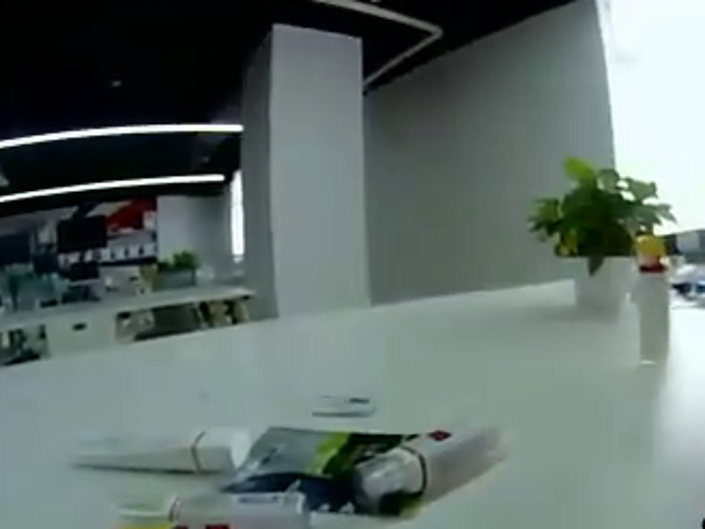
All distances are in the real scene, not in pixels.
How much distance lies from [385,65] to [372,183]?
1.138 m

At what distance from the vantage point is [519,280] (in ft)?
9.240

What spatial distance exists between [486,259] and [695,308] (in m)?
2.200

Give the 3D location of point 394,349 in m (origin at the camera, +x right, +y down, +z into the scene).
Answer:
(0.067, 0.138, 0.729)

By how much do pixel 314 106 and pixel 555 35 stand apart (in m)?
1.655

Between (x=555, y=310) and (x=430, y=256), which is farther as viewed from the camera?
(x=430, y=256)

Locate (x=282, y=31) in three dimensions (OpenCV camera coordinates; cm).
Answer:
(-54.9, -163.9, 288.8)

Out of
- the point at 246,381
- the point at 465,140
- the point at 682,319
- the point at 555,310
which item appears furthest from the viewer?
the point at 465,140

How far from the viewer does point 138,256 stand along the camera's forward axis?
4.986 meters

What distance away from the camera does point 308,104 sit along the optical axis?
298.2cm

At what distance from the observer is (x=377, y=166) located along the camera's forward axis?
13.858 feet

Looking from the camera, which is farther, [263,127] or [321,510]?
[263,127]

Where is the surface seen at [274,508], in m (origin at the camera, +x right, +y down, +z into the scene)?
(-0.049, 0.134, 0.227)

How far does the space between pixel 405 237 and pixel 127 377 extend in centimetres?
334.5

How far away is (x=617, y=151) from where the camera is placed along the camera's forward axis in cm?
212.1

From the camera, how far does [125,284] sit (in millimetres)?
4684

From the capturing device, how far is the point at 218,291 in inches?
107.77

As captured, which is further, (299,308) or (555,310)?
(299,308)

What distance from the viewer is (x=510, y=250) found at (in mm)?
2880

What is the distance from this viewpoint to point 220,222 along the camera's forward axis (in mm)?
5122

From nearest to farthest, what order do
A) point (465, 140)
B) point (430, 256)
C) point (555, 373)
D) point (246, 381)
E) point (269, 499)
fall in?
1. point (269, 499)
2. point (555, 373)
3. point (246, 381)
4. point (465, 140)
5. point (430, 256)

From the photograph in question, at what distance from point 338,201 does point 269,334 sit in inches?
86.62

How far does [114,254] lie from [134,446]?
5.217 m
